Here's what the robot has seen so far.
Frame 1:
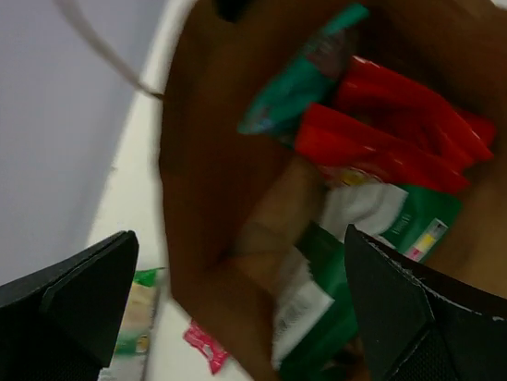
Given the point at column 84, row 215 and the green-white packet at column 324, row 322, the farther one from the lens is the point at column 84, row 215.
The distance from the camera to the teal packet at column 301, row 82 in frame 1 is 29.2 centimetres.
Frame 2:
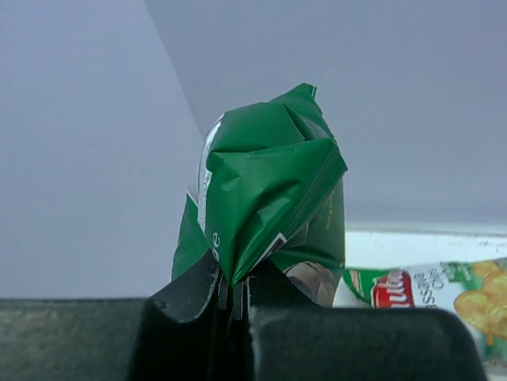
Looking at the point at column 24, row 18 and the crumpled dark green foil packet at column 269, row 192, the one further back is the point at column 24, row 18.
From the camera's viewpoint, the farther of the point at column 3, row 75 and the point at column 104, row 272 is the point at column 104, row 272.
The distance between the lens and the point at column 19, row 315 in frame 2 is 3.5 centimetres.
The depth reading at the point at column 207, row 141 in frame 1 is 27.8 centimetres.
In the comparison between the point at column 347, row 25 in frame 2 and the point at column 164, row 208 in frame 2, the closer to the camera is the point at column 347, row 25 in frame 2.
